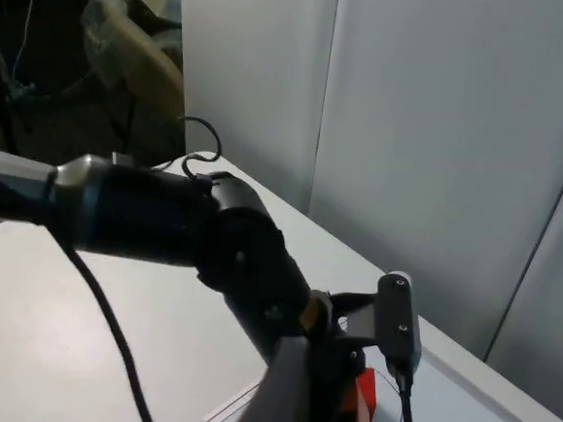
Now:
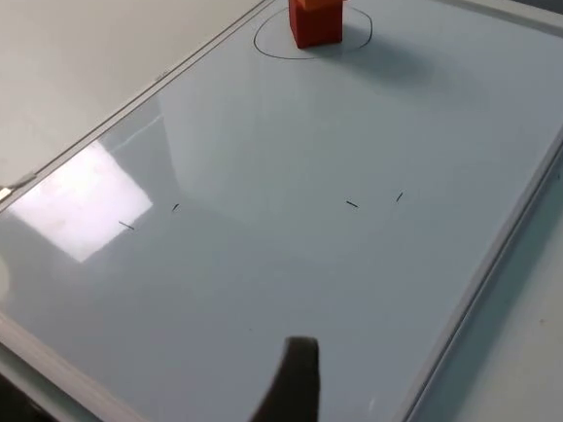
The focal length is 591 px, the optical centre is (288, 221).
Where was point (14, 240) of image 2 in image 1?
out of view
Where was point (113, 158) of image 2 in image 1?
out of view
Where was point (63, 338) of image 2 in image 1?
out of view
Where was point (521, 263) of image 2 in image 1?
out of view
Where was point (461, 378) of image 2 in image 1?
out of view
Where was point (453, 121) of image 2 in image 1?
out of view
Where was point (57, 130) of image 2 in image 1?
out of view
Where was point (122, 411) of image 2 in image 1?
out of view
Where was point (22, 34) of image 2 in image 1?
[91, 331]
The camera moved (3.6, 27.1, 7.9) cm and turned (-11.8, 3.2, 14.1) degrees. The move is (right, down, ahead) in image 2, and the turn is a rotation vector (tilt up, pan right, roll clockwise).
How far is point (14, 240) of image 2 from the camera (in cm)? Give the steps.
Match in image 1: out of view, so can't triangulate
Depth ≈ 49.2 cm
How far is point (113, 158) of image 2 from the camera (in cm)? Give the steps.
Match in image 1: out of view, so can't triangulate
Depth ≈ 55.3 cm
